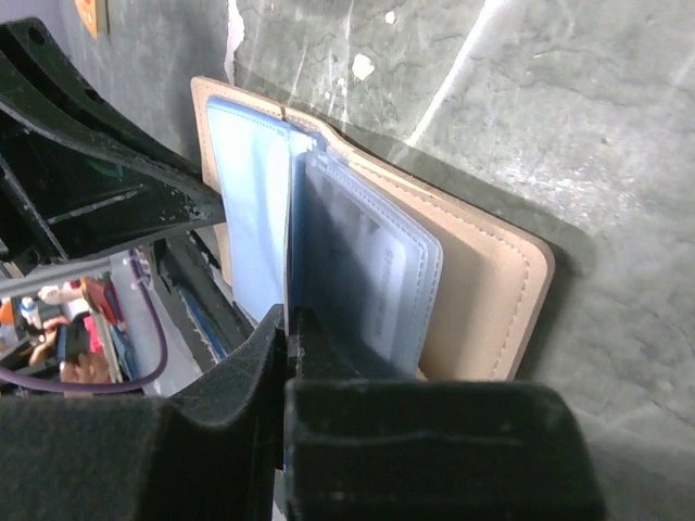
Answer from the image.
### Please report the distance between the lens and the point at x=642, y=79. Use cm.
Approximately 7.3 centimetres.

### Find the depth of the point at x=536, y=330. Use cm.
Approximately 10.0 centimetres.

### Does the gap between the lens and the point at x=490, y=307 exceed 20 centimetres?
No.

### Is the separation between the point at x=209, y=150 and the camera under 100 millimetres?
No.

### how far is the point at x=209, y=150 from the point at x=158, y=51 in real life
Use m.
Approximately 0.110 metres.

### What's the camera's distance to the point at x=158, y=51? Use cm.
Approximately 26.1 centimetres.

